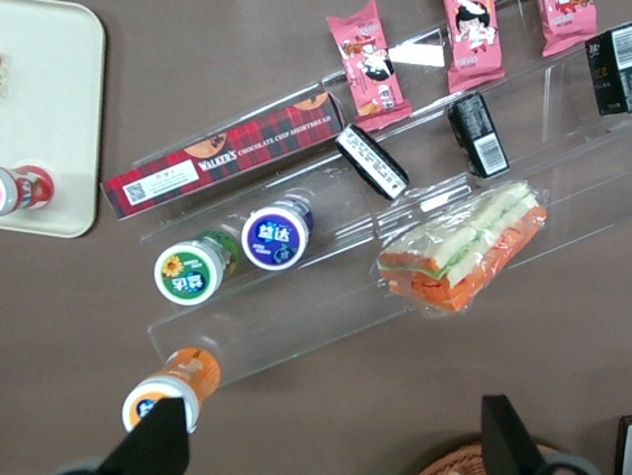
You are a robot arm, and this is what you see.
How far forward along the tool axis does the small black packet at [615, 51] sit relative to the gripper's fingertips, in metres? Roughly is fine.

0.29 m ahead.

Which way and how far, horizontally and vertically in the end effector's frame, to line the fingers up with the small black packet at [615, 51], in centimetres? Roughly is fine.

The alignment correction needed for the small black packet at [615, 51] in the gripper's frame is 22 cm right and 17 cm up.

